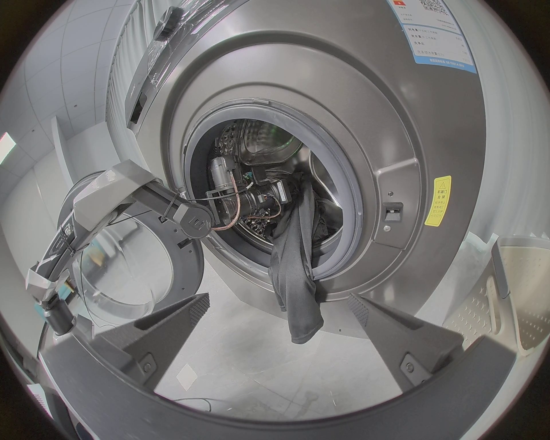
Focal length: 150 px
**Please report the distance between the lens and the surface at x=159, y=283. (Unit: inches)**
12.8 inches.

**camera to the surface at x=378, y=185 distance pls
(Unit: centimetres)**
12.9 centimetres.

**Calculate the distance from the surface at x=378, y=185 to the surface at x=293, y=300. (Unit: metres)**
0.231 metres.

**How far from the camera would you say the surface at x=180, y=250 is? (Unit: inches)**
12.8 inches.

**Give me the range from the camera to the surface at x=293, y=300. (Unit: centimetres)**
25.2 centimetres.

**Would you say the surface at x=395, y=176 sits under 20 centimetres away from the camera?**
Yes.

